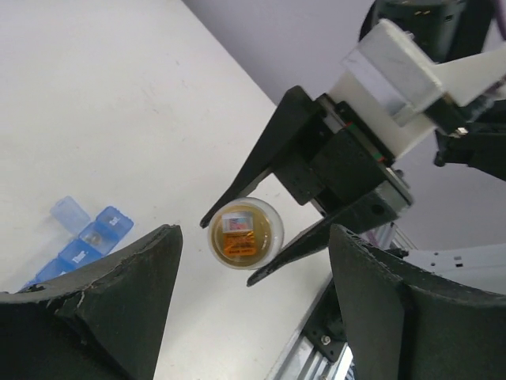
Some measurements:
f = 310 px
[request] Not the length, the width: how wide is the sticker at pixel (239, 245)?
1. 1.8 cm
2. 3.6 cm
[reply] 1
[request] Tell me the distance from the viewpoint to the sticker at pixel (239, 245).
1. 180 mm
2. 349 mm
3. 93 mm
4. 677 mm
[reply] 1
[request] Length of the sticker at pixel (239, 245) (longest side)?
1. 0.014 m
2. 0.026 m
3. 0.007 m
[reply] 2
